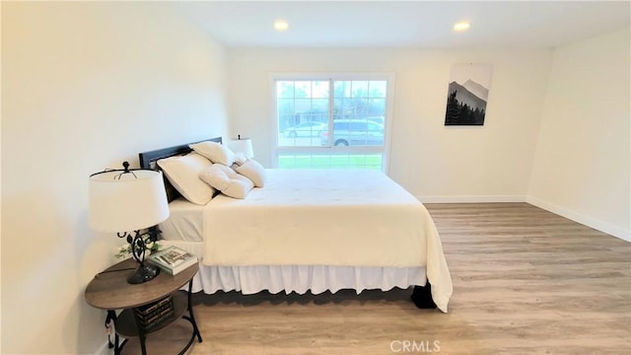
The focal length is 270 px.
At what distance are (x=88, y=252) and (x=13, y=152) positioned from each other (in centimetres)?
63

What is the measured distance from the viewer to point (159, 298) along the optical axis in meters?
1.26

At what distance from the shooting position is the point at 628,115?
10.0 feet

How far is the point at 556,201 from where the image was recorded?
391cm

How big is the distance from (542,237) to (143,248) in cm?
400

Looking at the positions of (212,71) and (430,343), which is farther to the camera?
(212,71)

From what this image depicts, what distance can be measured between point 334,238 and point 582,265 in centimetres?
253

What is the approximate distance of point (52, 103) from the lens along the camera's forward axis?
48.1 inches

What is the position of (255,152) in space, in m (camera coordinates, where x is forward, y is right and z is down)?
(4.25, -0.95, -0.40)

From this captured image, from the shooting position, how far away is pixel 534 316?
1901 mm

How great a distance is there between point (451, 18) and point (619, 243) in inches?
124

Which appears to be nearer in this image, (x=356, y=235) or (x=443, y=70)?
(x=356, y=235)

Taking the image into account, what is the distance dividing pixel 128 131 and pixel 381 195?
185cm

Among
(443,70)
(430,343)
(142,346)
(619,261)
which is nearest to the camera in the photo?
(142,346)

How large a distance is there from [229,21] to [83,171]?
209 cm

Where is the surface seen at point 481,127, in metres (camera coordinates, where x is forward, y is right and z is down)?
(4.12, 2.56, -0.77)

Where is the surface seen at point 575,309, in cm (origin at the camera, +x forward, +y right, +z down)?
(197, 191, 97)

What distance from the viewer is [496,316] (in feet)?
6.22

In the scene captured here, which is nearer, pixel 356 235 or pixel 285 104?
pixel 356 235

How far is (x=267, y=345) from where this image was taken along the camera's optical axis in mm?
1663

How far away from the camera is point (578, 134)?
11.8 ft

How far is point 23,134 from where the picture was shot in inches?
42.9

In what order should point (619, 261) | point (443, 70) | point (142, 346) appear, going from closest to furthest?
point (142, 346)
point (619, 261)
point (443, 70)
